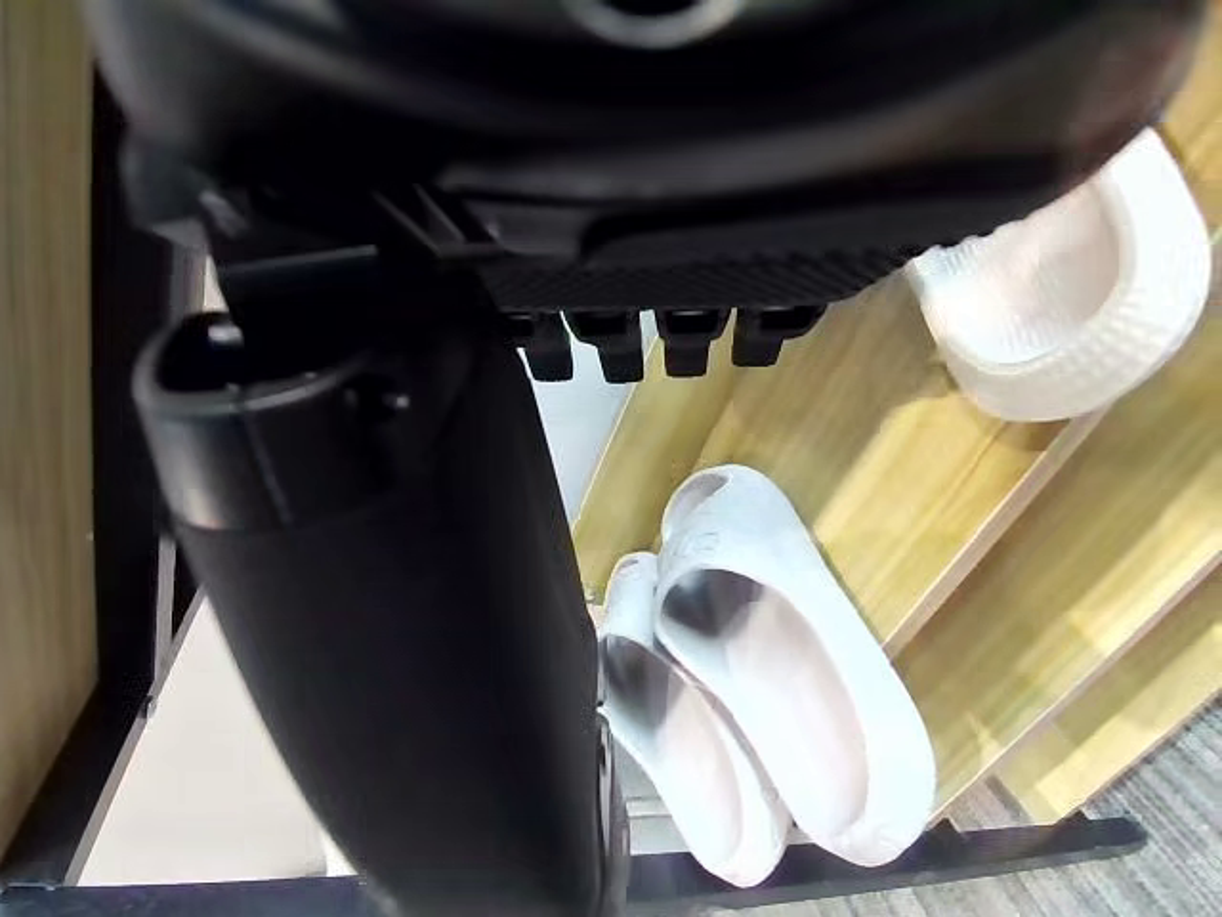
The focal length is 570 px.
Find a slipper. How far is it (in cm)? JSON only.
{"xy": [722, 558], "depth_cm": 29.5}
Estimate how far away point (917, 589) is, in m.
0.26
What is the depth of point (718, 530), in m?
0.31
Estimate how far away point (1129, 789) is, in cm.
53.3
